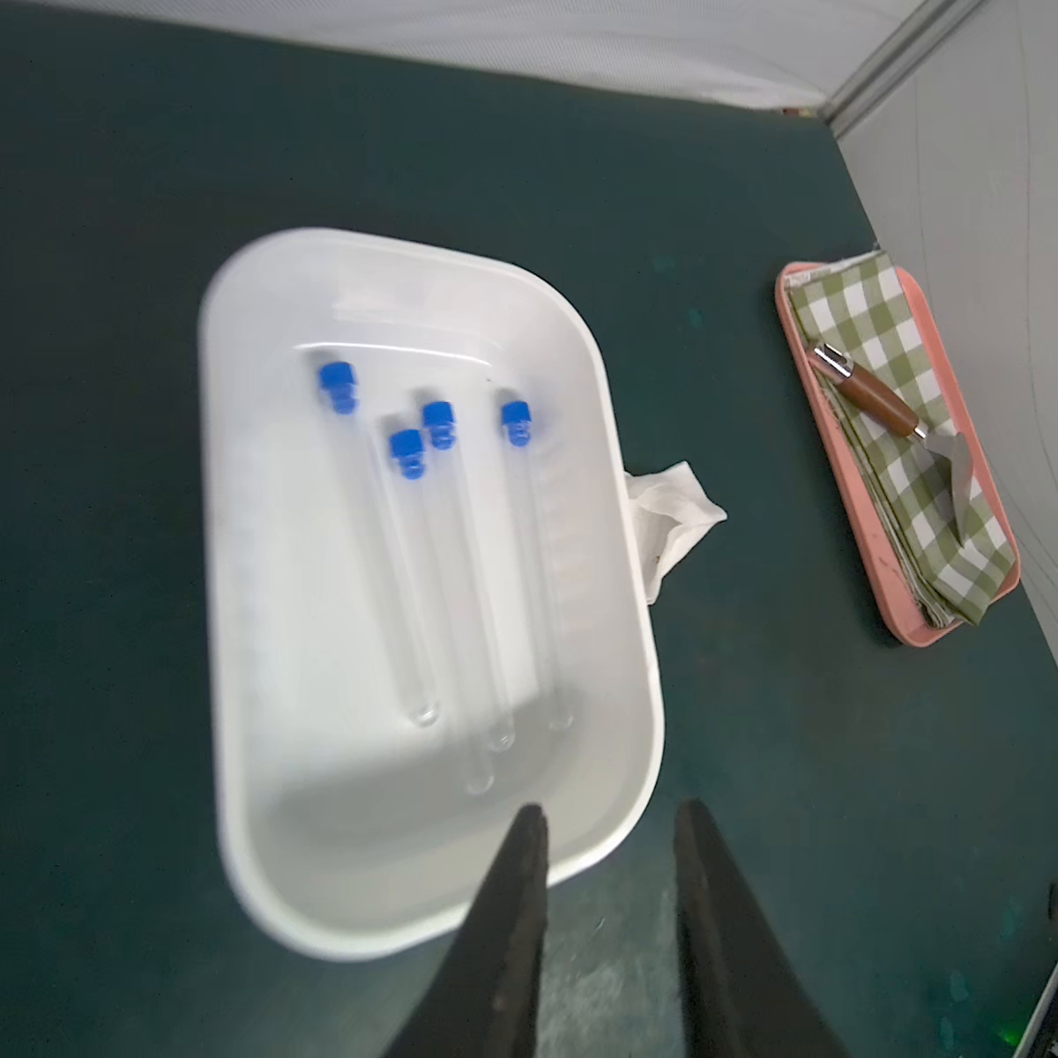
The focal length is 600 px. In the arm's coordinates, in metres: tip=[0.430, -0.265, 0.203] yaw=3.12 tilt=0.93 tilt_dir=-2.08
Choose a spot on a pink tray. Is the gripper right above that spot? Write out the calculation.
Pink tray: at (860, 523)
Going straight down, the gripper lands at: (371, 770)
Offset right in the image ≈ 0.330 m
Offset up in the image ≈ 0.150 m
Image right, in the arm's axes = (cos(yaw), sin(yaw)) = (cos(3.12), sin(3.12)) = (-1.000, 0.022)
Image up, in the arm's axes = (-sin(yaw), cos(yaw)) = (-0.022, -1.000)
Move = offset right × image right + offset up × image up = 0.330 × (-1.000, 0.022) + 0.150 × (-0.022, -1.000) = (-0.333, -0.143) m
New position = tip + move = (0.430, -0.265) + (-0.333, -0.143) = (0.097, -0.408) m
Length of the move = √((-0.333)² + (-0.143)²) = 0.362 m
Lined up (within 0.02 m)? 0.362 ≥ 0.02, so no
